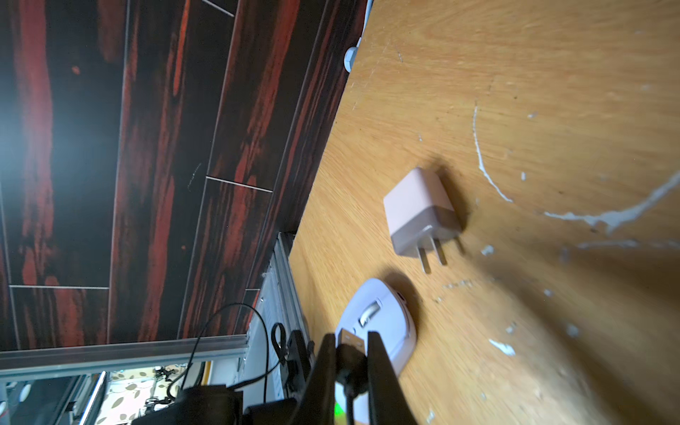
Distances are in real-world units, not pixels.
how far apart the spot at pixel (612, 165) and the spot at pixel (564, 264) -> 1.7 inches
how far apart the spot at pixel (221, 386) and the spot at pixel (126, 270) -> 13.3 inches
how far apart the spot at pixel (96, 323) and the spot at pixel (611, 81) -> 28.1 inches
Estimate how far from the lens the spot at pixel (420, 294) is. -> 6.6 inches
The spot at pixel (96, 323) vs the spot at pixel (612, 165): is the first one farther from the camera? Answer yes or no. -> yes
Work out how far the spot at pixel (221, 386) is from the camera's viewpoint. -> 8.9 inches
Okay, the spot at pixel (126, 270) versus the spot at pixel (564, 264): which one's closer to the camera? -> the spot at pixel (564, 264)
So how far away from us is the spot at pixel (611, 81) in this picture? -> 4.0 inches
